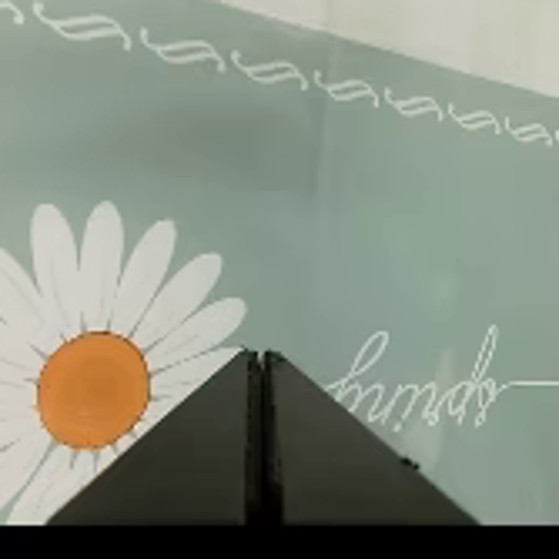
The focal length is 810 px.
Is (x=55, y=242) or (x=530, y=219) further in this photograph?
(x=530, y=219)

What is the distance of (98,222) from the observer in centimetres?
25.6

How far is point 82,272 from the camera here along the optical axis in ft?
0.834

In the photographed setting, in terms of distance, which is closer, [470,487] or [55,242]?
[55,242]

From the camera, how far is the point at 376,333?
323 millimetres

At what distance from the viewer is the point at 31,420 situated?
9.80 inches

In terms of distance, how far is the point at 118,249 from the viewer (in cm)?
26.1

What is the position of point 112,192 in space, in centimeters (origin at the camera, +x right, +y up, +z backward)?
(-5.4, 2.8, -25.8)

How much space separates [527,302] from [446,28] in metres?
0.130

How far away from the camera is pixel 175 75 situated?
0.268 metres

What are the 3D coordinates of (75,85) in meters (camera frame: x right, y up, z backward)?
(-0.064, 0.061, -0.249)

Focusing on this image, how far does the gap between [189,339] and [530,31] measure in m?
0.213

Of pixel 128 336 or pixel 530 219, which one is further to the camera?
pixel 530 219

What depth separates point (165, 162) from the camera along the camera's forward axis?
0.268 meters

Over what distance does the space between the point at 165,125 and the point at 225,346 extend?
0.080 metres

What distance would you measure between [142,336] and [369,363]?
3.92 inches

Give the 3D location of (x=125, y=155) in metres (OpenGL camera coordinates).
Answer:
(-0.050, 0.040, -0.260)

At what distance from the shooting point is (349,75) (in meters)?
0.307

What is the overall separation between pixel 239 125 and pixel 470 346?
0.482 feet

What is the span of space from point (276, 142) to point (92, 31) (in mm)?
76

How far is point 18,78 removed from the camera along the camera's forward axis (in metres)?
0.240
